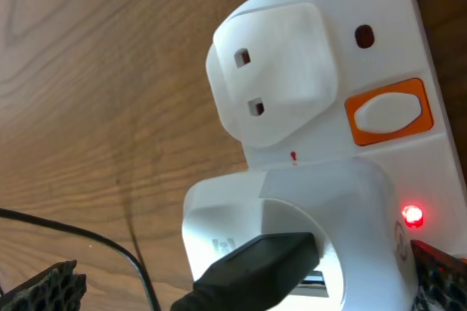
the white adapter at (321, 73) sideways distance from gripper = right: 0.029 m
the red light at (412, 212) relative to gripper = right: 0.055 m, up: 0.018 m, forward: 0.009 m
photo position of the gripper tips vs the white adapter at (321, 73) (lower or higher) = lower
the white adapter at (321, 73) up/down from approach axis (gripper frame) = up: 0.054 m
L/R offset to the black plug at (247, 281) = right: 0.004 m
